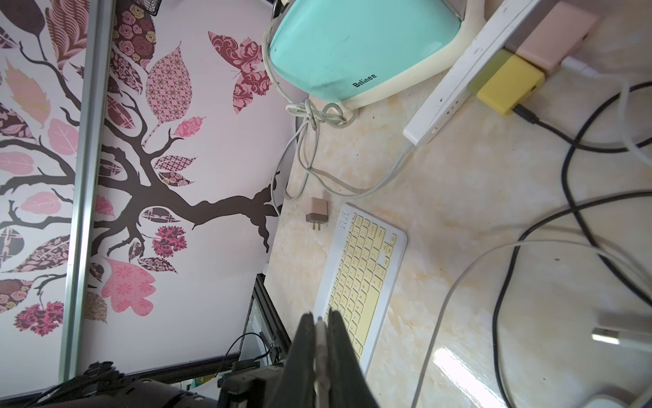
Question: Taking min over x of the image's centre point and the yellow charger, which would be picked, the object or the centre?
Answer: The centre.

Question: If this photo were cut into a left photo and a right photo, which one, right or left, would the yellow charger mostly be missing from?
Answer: Left.

